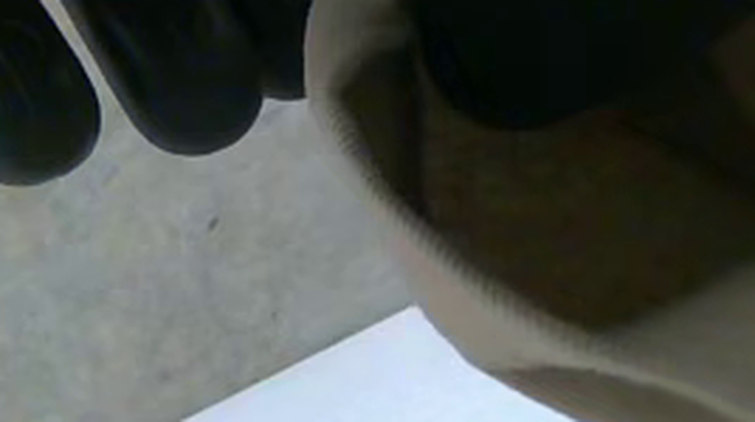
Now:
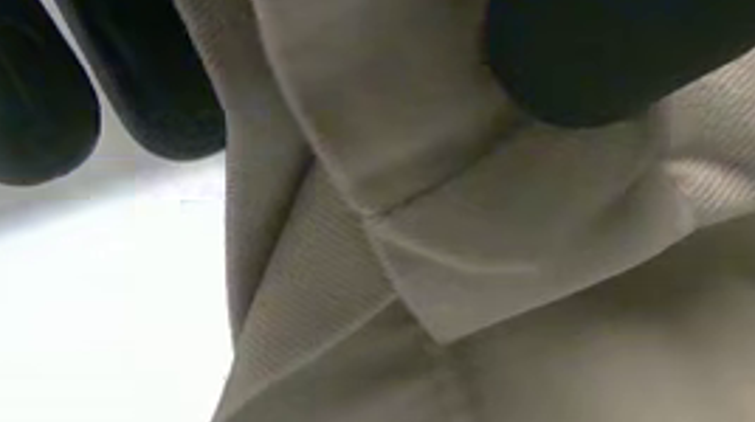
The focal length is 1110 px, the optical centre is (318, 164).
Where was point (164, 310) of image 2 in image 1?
[488, 418]
